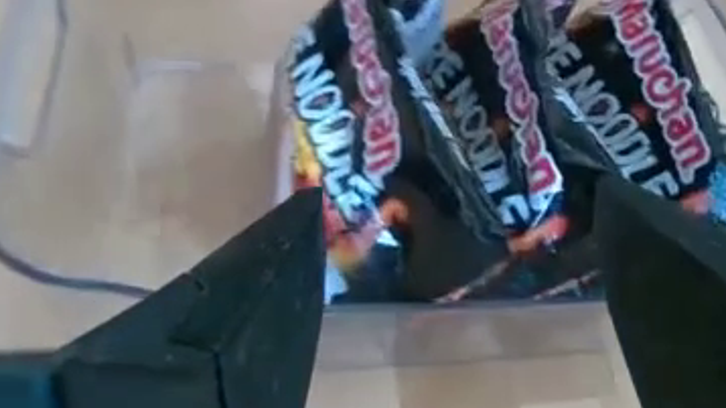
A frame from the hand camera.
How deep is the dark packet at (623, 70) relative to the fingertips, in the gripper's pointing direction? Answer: 14.8 cm
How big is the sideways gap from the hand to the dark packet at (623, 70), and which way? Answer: Right: 8.0 cm
